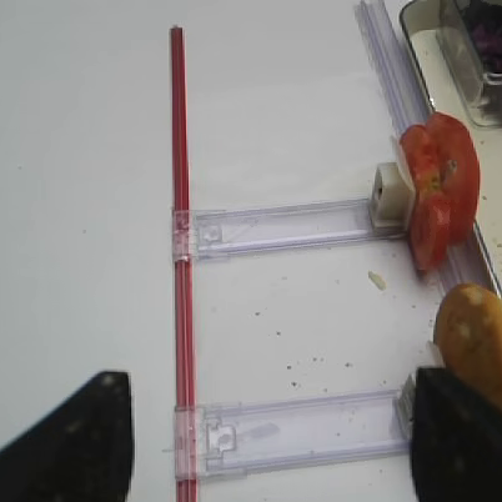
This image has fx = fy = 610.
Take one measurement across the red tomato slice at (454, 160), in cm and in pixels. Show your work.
Real size ~ 7.6 cm
Edge pixels: (445, 114), (470, 232)
Apparent size = sqrt((470 - 445)**2 + (232 - 114)**2) = 121 px
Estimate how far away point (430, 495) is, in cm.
10.8
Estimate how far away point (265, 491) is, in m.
0.317
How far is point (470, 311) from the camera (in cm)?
28.3
